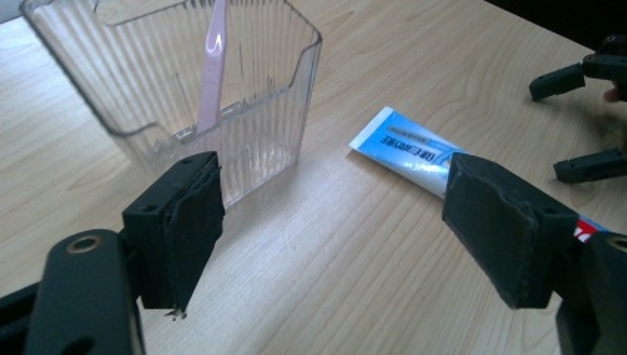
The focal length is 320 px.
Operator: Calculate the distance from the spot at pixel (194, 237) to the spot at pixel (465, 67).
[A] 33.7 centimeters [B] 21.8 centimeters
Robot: A
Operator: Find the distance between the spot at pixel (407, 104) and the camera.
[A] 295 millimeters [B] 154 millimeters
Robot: A
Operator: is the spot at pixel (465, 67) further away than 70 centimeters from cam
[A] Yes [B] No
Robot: B
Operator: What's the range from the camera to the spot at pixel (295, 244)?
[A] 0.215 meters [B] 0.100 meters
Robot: A
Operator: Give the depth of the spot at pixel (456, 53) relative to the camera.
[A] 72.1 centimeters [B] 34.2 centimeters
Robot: B
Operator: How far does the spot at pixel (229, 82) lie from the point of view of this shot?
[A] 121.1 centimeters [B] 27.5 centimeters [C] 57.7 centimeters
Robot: B
